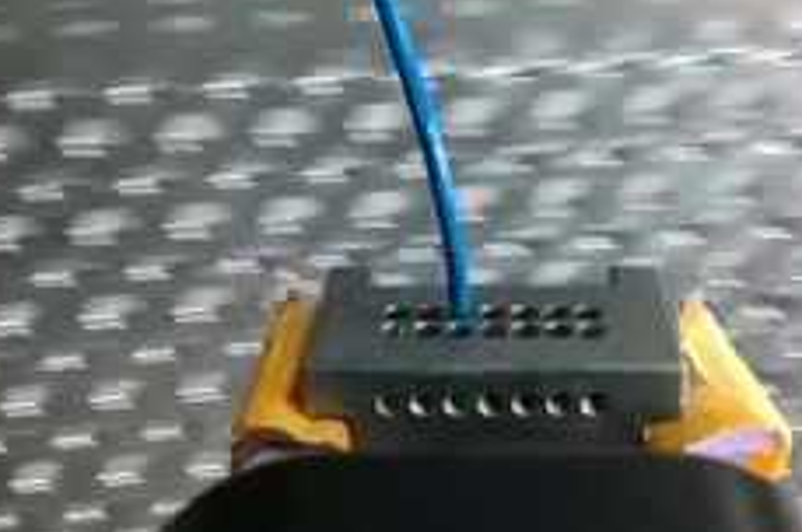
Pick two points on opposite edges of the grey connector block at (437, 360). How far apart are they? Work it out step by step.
True span ≈ 4.0 cm
Edges: (306, 360), (681, 360)
Span in the image = 681 - 306 = 375 px
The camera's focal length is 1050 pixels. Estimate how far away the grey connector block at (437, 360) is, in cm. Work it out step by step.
Depth = focal length × true span / span in the image = 1050 × 4.0 / 375 = 11.2 cm
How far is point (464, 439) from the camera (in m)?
0.113
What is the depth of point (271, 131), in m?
0.227
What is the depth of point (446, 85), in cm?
22.6
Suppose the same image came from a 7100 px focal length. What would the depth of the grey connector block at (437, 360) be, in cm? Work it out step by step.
Depth = focal length × true span / span in the image = 7100 × 4.0 / 375 = 75.7 cm
